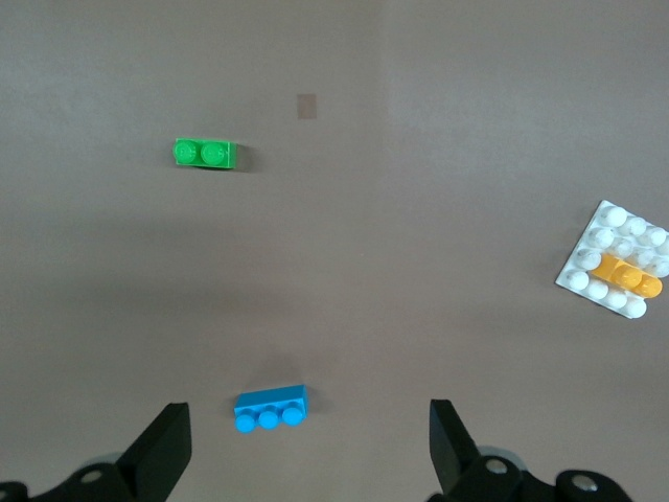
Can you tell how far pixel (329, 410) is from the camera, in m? 0.587 meters
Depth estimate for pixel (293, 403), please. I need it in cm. 54.6 centimeters
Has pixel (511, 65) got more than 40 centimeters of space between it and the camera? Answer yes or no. yes
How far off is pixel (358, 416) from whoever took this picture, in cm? 59.1 centimeters
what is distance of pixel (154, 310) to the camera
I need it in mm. 548 millimeters
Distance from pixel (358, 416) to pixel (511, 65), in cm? 51.6 centimeters
